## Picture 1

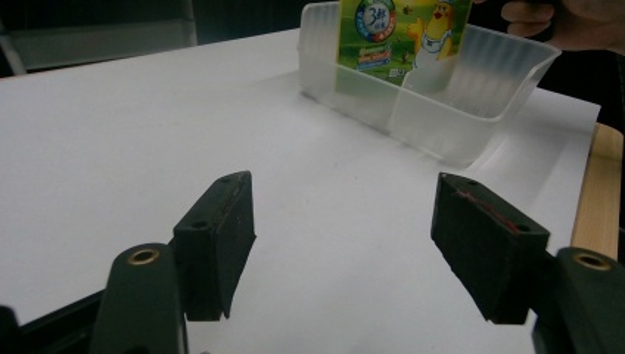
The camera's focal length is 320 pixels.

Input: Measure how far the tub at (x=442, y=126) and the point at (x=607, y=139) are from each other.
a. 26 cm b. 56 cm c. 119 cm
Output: a
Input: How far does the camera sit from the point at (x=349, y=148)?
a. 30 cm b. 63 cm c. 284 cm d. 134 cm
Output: a
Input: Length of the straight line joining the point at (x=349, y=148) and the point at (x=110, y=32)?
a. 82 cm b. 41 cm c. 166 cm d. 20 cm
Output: c
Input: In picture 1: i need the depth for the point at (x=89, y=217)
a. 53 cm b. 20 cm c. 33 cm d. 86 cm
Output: b
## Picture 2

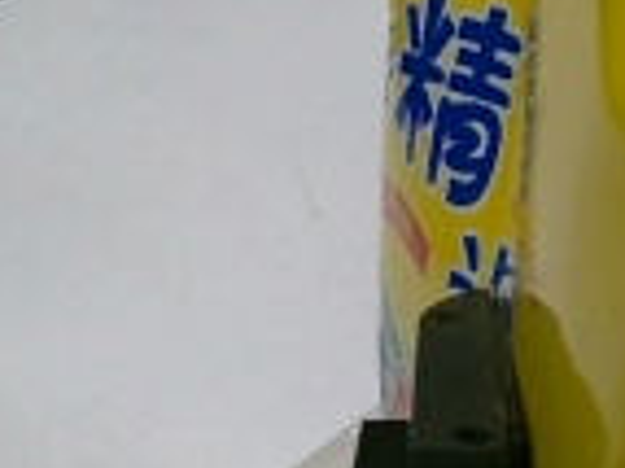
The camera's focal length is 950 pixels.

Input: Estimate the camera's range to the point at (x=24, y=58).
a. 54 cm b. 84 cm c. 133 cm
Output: a
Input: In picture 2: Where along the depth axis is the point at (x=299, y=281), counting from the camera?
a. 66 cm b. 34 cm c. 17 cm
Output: b
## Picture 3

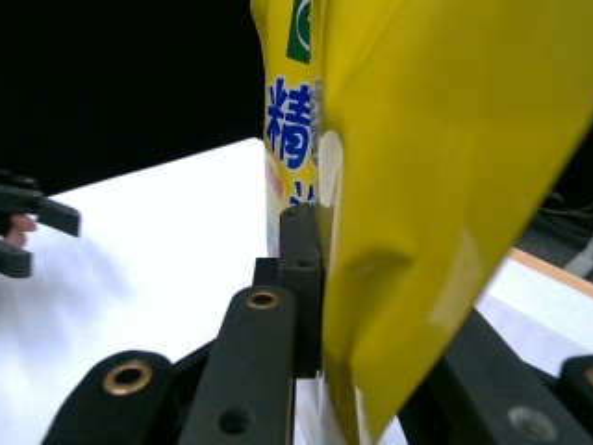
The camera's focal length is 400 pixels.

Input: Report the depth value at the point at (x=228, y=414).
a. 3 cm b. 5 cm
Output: b
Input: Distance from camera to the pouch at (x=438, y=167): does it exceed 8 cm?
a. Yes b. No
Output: b
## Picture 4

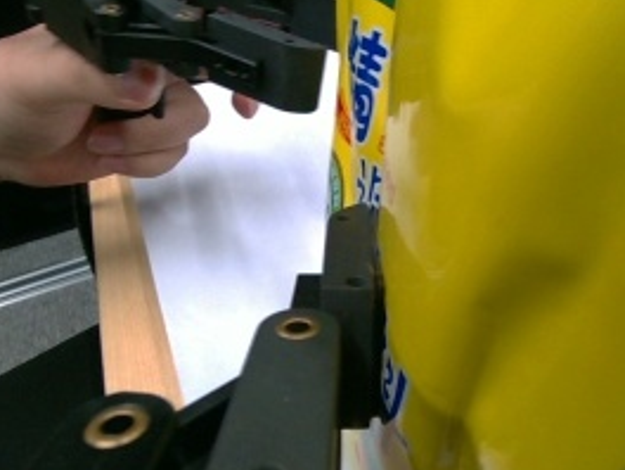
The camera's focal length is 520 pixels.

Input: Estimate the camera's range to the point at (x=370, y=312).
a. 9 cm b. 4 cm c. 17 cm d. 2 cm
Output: a
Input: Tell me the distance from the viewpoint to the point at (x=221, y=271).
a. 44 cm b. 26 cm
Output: b
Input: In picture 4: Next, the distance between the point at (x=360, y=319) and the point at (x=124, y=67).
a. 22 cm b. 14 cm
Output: b
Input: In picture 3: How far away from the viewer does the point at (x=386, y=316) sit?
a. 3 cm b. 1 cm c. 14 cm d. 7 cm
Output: d
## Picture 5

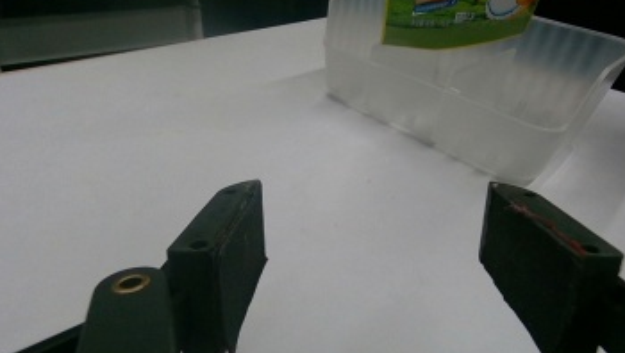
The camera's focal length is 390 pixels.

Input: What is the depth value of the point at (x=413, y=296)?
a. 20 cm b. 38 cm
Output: a
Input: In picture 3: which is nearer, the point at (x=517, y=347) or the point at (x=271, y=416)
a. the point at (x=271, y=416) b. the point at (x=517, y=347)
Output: a
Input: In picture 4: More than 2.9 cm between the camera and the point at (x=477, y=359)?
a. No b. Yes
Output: b
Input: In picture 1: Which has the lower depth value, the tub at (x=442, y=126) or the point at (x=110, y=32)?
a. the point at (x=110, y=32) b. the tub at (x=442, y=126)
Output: b
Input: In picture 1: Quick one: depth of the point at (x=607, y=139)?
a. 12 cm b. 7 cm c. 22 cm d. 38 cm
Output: d
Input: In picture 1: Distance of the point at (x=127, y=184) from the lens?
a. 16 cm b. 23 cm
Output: b
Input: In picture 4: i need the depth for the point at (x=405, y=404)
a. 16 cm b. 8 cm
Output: b
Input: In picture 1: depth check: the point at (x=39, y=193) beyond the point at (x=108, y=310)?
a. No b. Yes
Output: b
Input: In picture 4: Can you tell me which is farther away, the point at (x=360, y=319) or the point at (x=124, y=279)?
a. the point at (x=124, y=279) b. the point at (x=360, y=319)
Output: a
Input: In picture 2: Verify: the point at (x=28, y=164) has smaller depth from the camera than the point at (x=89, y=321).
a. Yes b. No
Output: b
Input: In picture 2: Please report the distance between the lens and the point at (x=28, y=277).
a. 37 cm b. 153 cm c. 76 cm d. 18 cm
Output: a
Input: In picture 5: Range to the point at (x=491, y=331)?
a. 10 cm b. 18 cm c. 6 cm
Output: b
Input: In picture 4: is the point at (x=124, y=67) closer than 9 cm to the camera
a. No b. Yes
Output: a
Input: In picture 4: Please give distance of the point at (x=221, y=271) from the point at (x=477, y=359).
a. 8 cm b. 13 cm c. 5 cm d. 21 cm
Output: d
